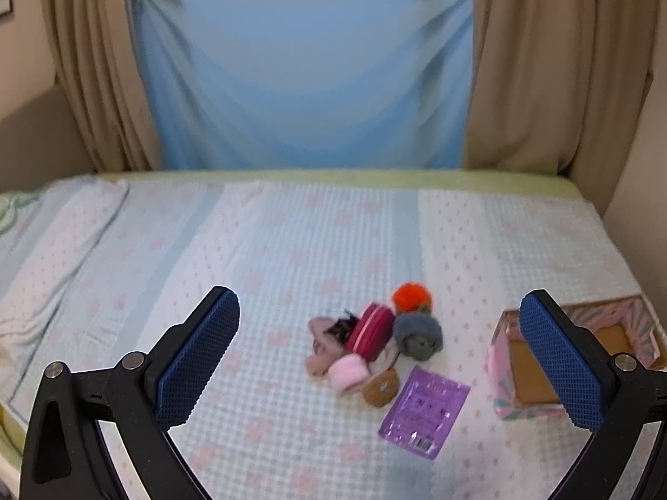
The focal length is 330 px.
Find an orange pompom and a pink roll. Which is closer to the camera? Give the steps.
Orange pompom: pixel (412, 296), depth ≈ 59.5 cm
Pink roll: pixel (348, 374), depth ≈ 47.6 cm
Comparison: 47.6 < 59.5
Closer: pink roll
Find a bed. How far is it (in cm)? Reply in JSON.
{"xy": [283, 244], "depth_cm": 76.2}
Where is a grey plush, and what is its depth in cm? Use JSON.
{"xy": [417, 334], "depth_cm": 51.4}
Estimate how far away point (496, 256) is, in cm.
73.8
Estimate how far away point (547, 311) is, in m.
0.093
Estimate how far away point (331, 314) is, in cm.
61.8
